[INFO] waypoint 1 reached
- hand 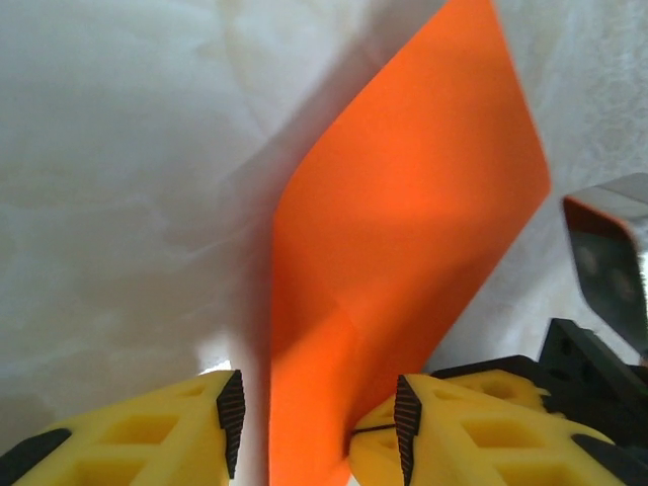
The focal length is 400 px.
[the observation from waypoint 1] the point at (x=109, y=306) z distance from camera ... 3 inches
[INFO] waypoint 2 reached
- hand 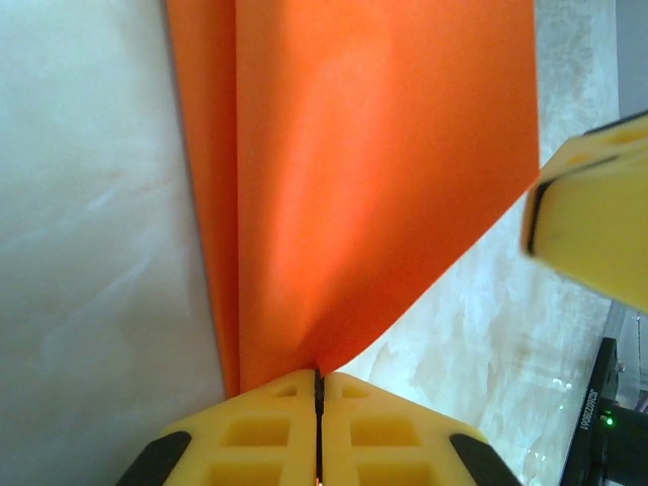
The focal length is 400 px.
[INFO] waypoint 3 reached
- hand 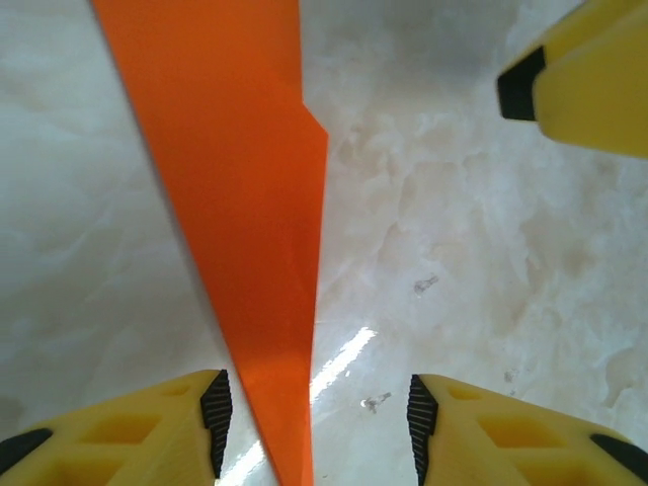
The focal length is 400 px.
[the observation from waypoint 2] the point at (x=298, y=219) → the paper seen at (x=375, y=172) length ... 1 inch
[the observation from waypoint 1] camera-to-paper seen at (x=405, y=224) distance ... 5 inches
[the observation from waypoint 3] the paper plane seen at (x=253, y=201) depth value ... 6 inches
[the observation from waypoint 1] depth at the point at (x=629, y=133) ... 13 inches
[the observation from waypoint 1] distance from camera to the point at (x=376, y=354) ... 5 inches
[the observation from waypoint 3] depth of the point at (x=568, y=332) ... 9 inches
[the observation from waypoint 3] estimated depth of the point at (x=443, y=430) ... 3 inches
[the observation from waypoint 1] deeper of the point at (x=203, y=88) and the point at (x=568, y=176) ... The point at (x=568, y=176)
